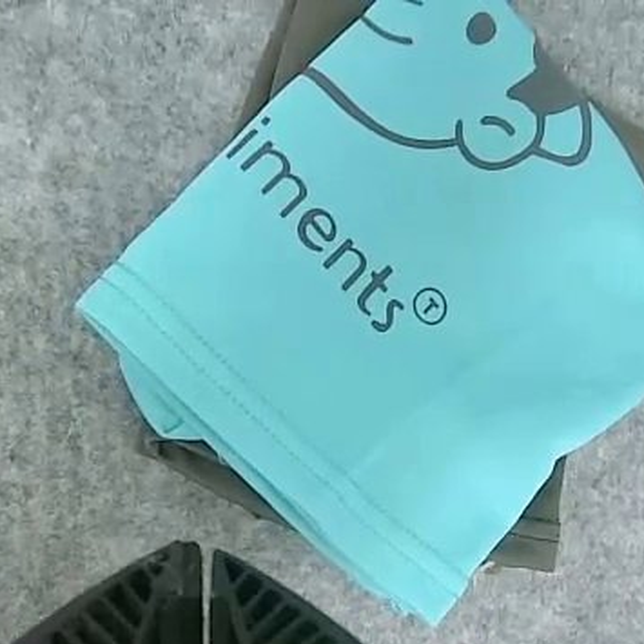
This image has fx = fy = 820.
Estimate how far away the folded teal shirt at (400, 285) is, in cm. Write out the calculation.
Physical span ≈ 13.8 cm
Edges: (245, 130), (567, 452)
Apparent span = √((567 - 245)² + (452 - 130)²) = 455 px
Depth = focal length × physical span / apparent span = 820 × 13.8 / 455 = 24.9 cm
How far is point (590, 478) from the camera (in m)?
0.320
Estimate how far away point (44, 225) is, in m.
0.262
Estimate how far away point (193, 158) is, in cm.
27.0
